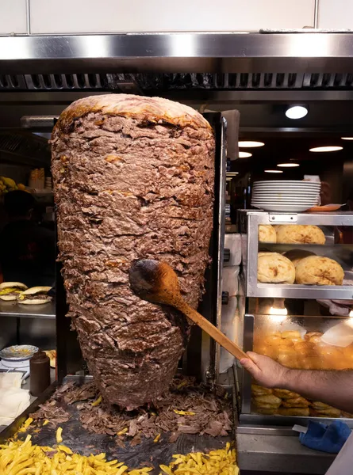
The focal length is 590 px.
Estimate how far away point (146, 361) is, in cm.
168.7
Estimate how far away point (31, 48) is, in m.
1.637
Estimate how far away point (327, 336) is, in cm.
198.0
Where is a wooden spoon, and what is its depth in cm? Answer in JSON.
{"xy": [168, 294], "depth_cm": 161.1}
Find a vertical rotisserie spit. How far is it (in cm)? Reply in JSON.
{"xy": [128, 222], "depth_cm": 158.7}
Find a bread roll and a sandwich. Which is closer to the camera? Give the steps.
Bread roll: pixel (300, 234), depth ~ 200.4 cm
Sandwich: pixel (35, 296), depth ~ 255.9 cm
Compare the depths: 200.4 < 255.9
Closer: bread roll
